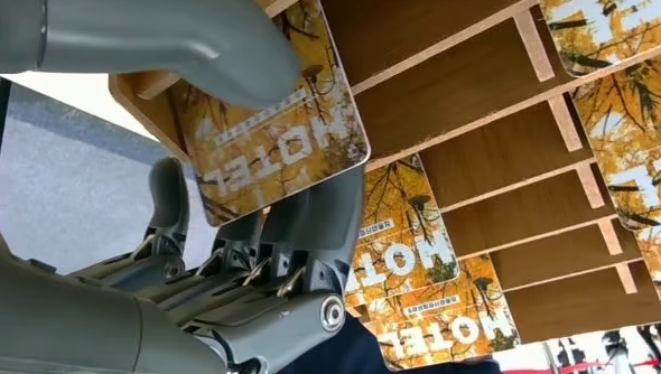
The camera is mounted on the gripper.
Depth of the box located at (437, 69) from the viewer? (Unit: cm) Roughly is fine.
14 centimetres.
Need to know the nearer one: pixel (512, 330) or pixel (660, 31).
Pixel (660, 31).
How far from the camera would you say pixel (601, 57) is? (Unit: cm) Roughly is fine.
11 centimetres.
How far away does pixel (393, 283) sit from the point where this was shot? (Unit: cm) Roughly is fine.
16 centimetres.
